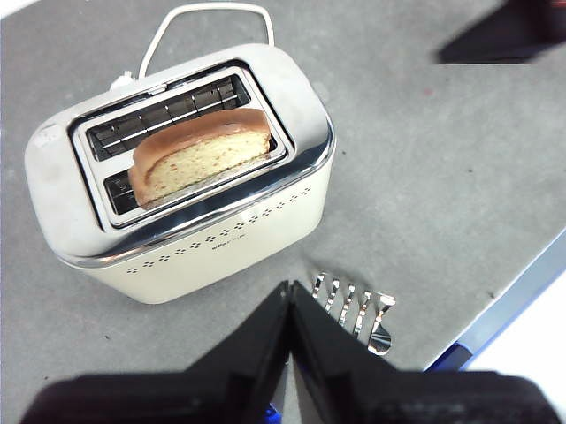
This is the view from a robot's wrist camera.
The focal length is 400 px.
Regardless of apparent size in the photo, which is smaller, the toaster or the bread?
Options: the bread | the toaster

the bread

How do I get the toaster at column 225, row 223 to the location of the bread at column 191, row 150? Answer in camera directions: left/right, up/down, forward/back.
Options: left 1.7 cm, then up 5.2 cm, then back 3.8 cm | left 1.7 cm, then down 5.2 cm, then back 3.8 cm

left 1.7 cm, then up 5.2 cm, then back 3.8 cm

